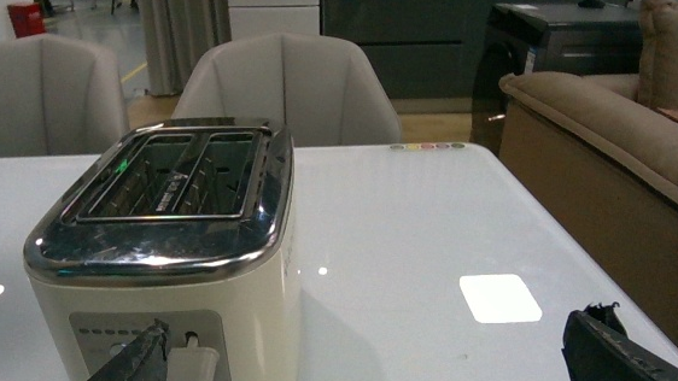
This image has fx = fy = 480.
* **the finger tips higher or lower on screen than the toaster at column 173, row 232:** Lower.
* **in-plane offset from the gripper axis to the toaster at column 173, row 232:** 3.3 inches to the left, 2.8 inches down.
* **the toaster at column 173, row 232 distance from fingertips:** 7.4 inches.
